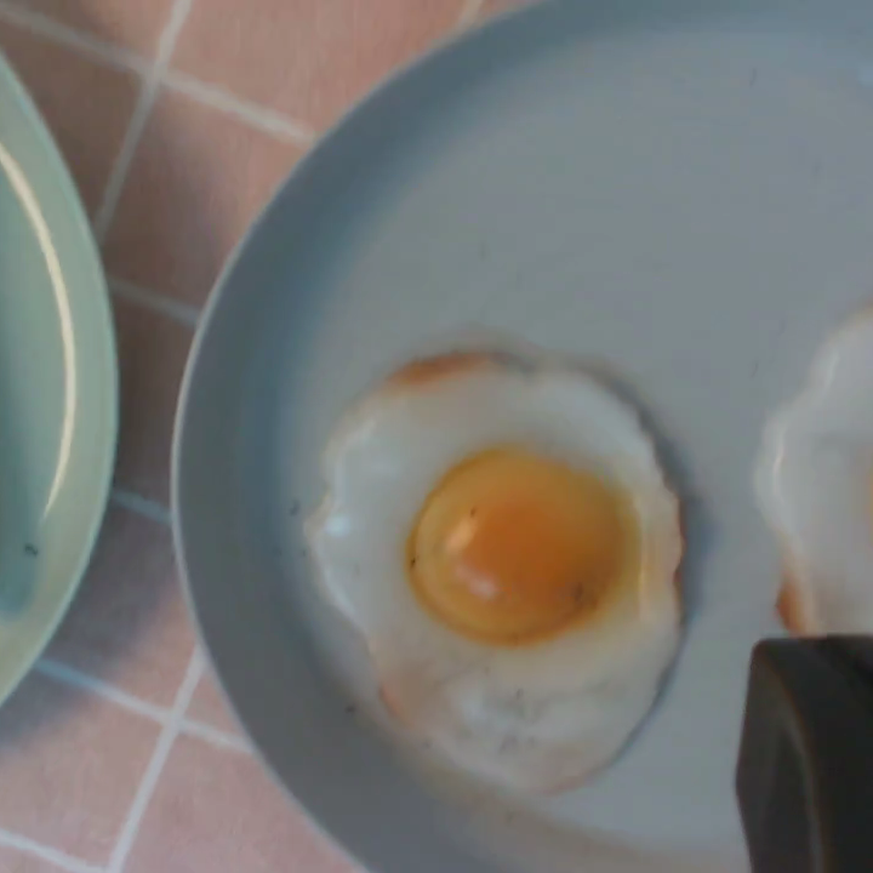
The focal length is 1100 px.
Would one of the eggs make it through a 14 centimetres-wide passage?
yes

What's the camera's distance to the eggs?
20.7 centimetres

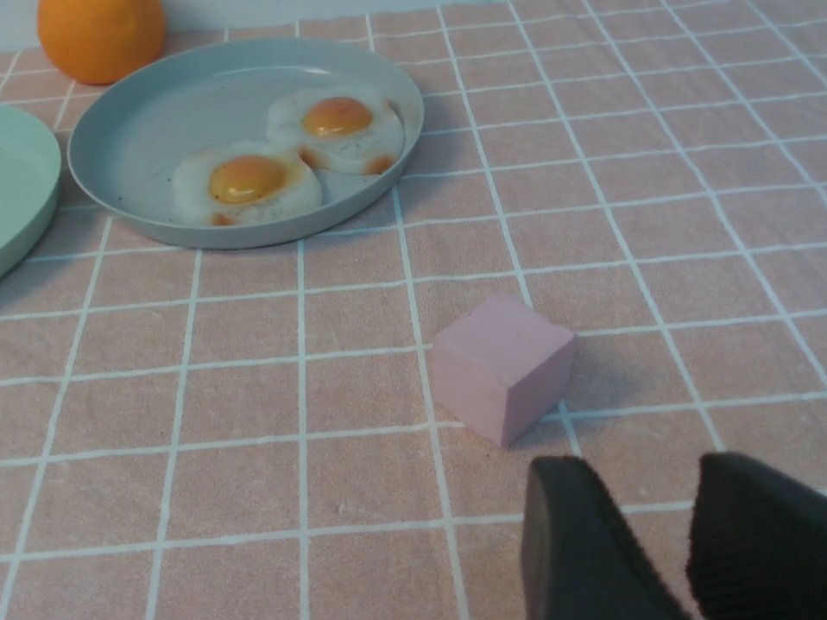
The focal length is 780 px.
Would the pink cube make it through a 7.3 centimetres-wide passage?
yes

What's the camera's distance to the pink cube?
25.2 centimetres

